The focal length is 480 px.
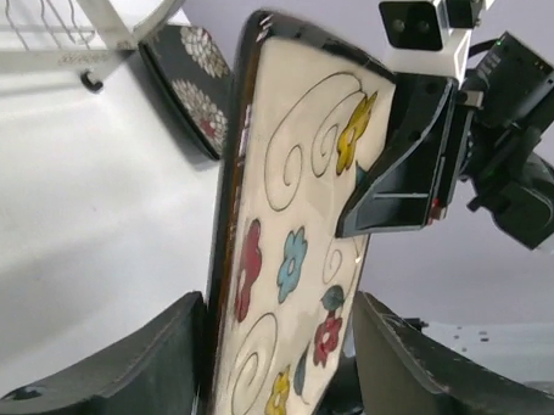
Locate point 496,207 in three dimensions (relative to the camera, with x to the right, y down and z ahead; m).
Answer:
(0.181, 0.000, 0.392)

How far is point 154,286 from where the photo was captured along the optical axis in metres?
0.448

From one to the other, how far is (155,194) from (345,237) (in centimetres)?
30.1

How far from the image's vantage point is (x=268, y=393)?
0.207m

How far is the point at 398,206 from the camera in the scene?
0.309 meters

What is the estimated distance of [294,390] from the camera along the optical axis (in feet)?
0.798

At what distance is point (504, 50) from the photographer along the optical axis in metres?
0.359

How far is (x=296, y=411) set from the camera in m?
0.253

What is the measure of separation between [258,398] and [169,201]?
363 mm

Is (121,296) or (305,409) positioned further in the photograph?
(121,296)

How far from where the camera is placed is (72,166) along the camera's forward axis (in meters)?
0.437

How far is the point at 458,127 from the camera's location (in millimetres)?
320

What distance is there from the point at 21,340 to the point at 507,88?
0.390 m

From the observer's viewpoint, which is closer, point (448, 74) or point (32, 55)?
point (448, 74)

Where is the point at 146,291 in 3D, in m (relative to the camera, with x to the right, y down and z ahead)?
(-0.120, 0.078, 0.437)

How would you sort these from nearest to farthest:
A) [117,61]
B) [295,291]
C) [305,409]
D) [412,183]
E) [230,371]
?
1. [230,371]
2. [295,291]
3. [305,409]
4. [412,183]
5. [117,61]

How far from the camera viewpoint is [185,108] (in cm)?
59.2

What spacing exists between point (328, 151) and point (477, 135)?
20.8 centimetres

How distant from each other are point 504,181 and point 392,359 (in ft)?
1.099

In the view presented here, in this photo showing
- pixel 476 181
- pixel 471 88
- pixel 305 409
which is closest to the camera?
pixel 305 409

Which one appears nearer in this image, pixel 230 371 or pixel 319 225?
pixel 230 371

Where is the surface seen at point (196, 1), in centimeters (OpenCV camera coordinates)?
(-14.0, -35.6, 86.2)

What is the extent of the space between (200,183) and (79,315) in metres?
0.267
